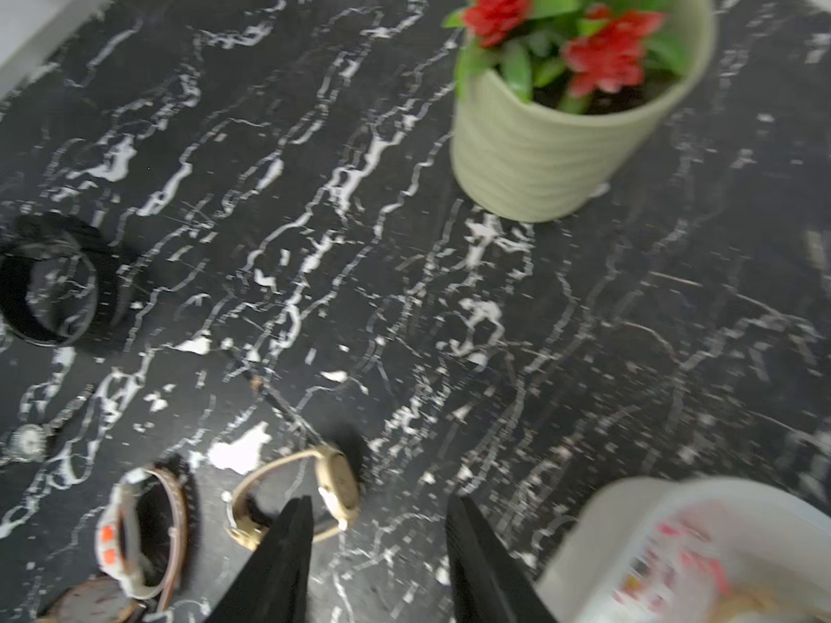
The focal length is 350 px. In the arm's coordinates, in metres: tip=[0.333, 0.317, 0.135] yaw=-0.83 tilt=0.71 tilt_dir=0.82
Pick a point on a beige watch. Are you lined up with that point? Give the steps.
Beige watch: at (335, 476)
Where the gripper would land if lowered straight down: (405, 456)
Offset right in the picture ≈ -0.038 m
Offset up in the picture ≈ -0.007 m
Picture right, in the arm's axes = (cos(yaw), sin(yaw)) = (cos(-0.83), sin(-0.83)) = (0.675, -0.738)
Picture up, in the arm's axes = (-sin(yaw), cos(yaw)) = (0.738, 0.675)
Move = offset right · picture right + offset up · picture up = -0.038 · (0.675, -0.738) + (-0.007) · (0.738, 0.675) = (-0.031, 0.023) m
Goal = tip + move = (0.333, 0.317) + (-0.031, 0.023) = (0.302, 0.340) m
Length of the move = √((-0.031)² + 0.023²) = 0.039 m
Lined up (within 0.02 m)? 0.039 ≥ 0.02, so no
